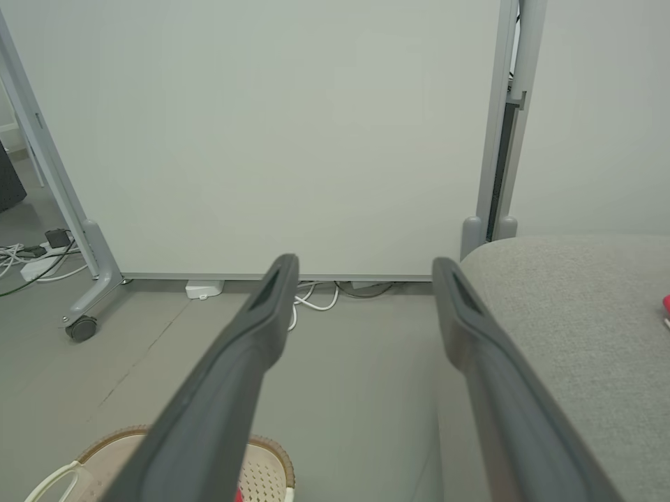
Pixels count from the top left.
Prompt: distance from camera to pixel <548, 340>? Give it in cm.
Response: Somewhere near 27.5 centimetres.

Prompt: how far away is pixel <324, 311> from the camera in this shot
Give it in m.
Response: Somewhere near 0.878 metres.

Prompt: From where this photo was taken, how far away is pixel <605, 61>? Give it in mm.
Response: 532 millimetres or so.

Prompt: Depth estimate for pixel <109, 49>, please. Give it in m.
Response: About 0.682 metres.

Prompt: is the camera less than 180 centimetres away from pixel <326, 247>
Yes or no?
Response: yes

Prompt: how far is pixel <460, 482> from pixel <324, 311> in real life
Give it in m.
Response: Roughly 0.607 metres.

